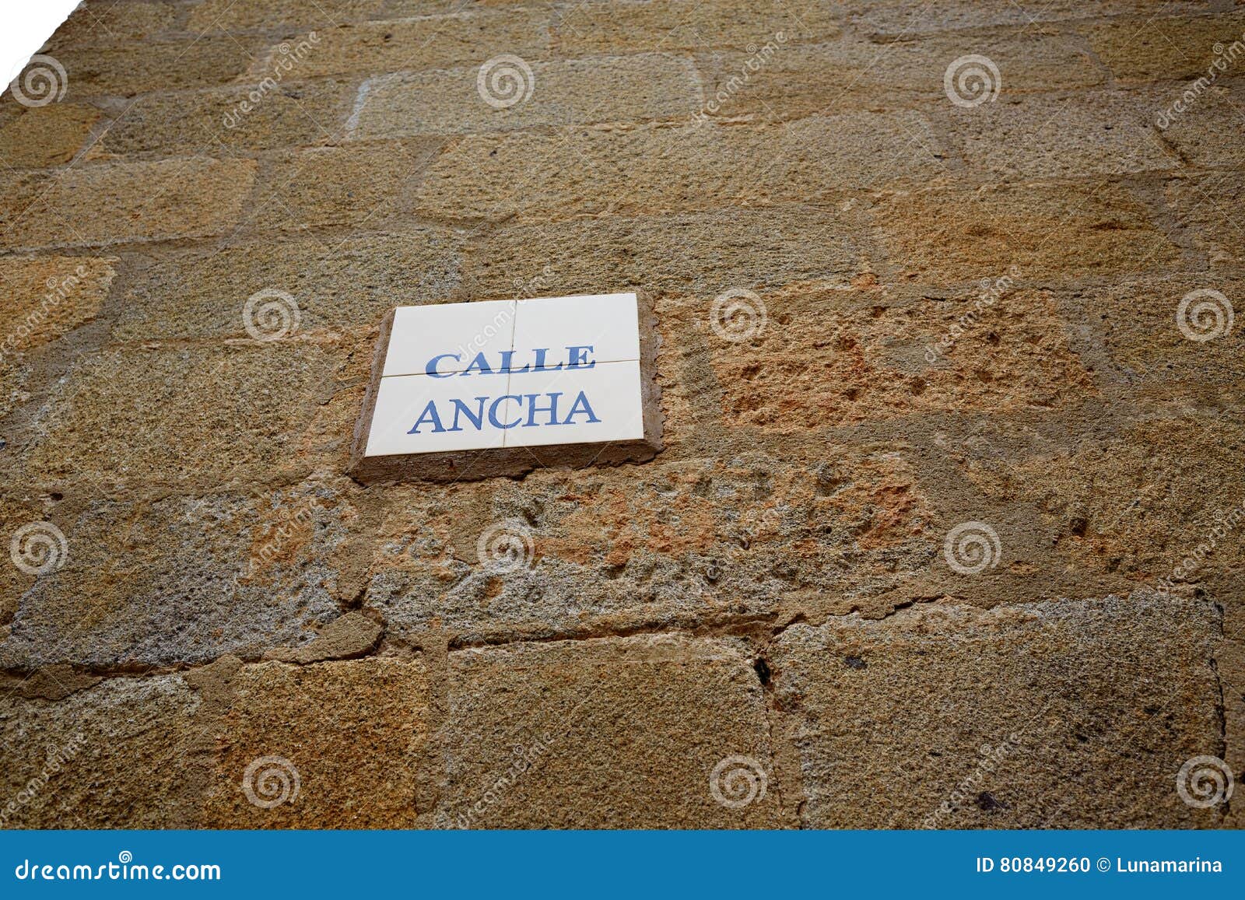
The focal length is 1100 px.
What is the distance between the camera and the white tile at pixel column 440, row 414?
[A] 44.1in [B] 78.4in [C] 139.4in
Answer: A
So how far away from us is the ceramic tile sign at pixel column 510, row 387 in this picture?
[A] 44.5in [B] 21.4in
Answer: A
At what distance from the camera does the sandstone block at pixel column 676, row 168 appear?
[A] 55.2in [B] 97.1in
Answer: A
